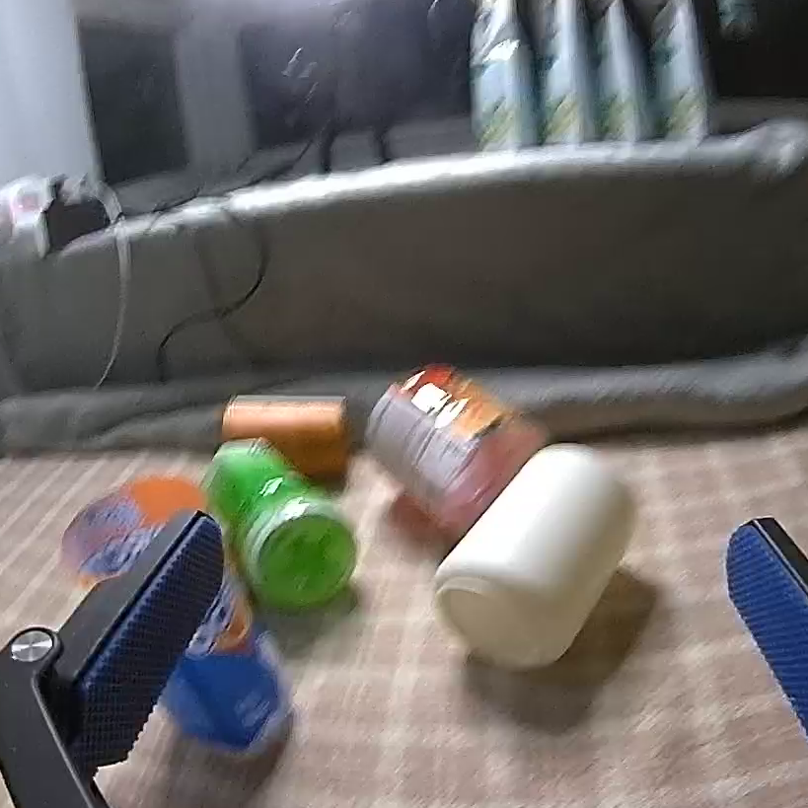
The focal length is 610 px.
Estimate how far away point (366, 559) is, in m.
0.344
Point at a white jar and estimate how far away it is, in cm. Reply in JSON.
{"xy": [537, 572], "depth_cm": 23.7}
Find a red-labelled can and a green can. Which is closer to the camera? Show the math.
Red-labelled can: at (448, 444), depth ~ 32.4 cm
Green can: at (285, 538), depth ~ 29.0 cm
Compare the depths: 29.0 < 32.4
Answer: green can
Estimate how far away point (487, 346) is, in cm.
47.9
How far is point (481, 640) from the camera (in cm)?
25.8
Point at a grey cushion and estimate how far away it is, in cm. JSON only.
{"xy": [468, 276], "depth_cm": 45.8}
